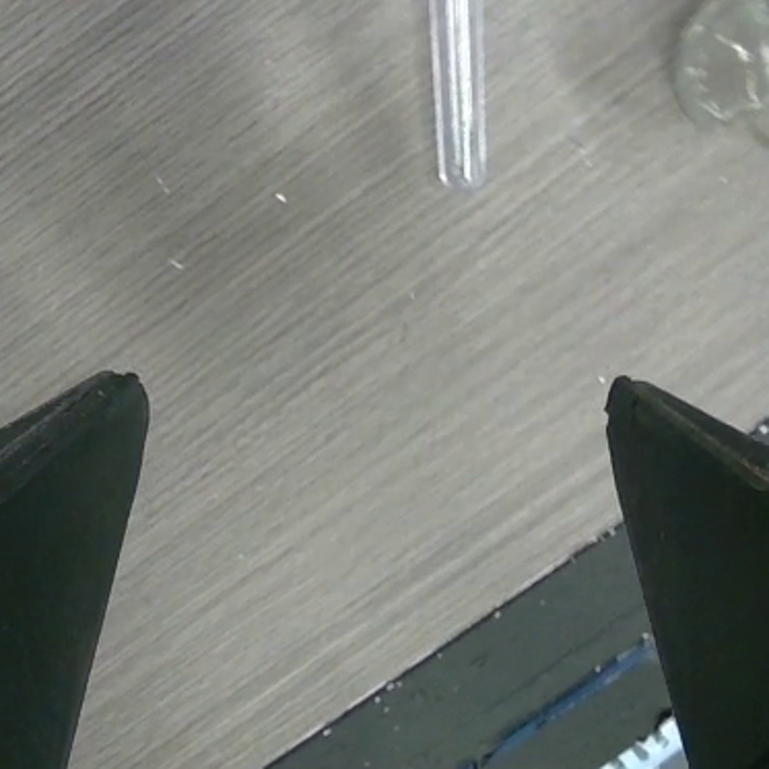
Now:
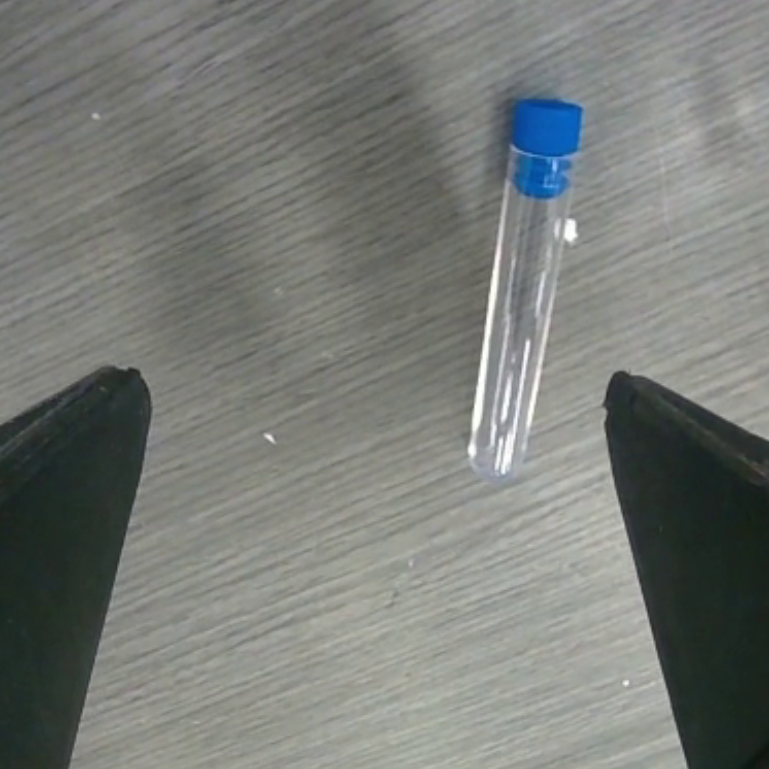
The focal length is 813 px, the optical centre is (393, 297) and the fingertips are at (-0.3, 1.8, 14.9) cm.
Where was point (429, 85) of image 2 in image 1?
out of view
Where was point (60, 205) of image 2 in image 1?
[87, 13]
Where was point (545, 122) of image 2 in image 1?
out of view
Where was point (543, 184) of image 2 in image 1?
out of view
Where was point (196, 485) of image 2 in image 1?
[228, 253]
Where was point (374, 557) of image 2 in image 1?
[383, 295]
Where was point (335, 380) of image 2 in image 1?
[325, 135]
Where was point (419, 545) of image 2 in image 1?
[417, 277]
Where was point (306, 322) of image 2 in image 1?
[295, 86]
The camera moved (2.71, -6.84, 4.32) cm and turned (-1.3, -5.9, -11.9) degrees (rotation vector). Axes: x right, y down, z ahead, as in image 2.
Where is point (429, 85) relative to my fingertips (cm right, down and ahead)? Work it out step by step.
Same point in image 1: out of view, so can't triangulate
Estimated depth ≈ 15.4 cm
Right of the camera = (x − centre x) × depth / focal length = (429 − 393) × 15.4 / 813 = 0.7 cm
Down from the camera = (y − centre y) × depth / focal length = (85 − 297) × 15.4 / 813 = -4.0 cm
Offset = (right, down, depth) − fingertips = (0.7, -4.0, 15.4) − (-0.3, 1.8, 14.9) = (1.0, -5.8, 0.5) cm
Would the fingertips close on that exact spot? no
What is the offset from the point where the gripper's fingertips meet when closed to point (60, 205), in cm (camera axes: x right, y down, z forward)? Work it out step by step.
Same point in image 1: (87, 13)
Lens distortion: small
Without the rotation = (87, 13) rotated by (1.3, 5.9, 11.9) degrees = (241, -47)
Parallax in y = -47 − 205 = -252 px
Pixels from centre = -47 − 297 = -344 px
Depth = (focal length × move down − pixels from centre × move ahead) / parallax = (813 × (-6.84) − (-344) × 4.32) / (-252) = (-5560.92 − (-1486.08)) / (-252) = -4074.84 / (-252) = 16.2 cm
Right of the camera = (x − centre x) × depth / focal length = (60 − 393) × 16.2 / 813 = -6.6 cm
Down from the camera = (y − centre y) × depth / focal length = (205 − 297) × 16.2 / 813 = -1.8 cm
Offset = (right, down, depth) − fingertips = (-6.6, -1.8, 16.2) − (-0.3, 1.8, 14.9) = (-6.3, -3.6, 1.3) cm
Would the fingertips close on that exact spot? no
